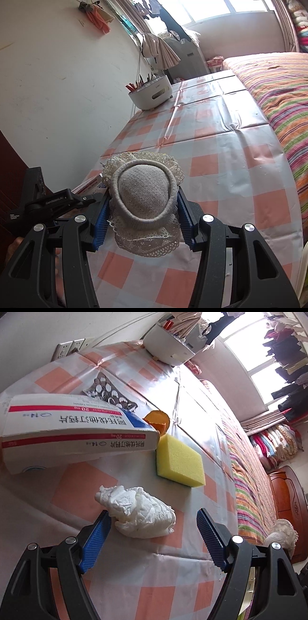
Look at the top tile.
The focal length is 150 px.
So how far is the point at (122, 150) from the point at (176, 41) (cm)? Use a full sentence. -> distance from the point at (122, 150) to the point at (176, 41) is roughly 175.0 cm
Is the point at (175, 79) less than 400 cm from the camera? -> Yes.
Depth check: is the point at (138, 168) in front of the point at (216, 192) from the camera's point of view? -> Yes.
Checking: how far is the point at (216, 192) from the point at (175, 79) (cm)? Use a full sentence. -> The distance separating the point at (216, 192) and the point at (175, 79) is roughly 200.9 cm.
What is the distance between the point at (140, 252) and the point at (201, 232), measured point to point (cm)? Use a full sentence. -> Between the point at (140, 252) and the point at (201, 232), the distance is 4.5 cm.
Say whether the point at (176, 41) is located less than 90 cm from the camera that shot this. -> No.
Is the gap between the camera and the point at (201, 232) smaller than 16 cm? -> Yes.
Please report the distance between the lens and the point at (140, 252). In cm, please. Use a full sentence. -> Along the camera's viewing axis, the point at (140, 252) is 8.2 cm out.
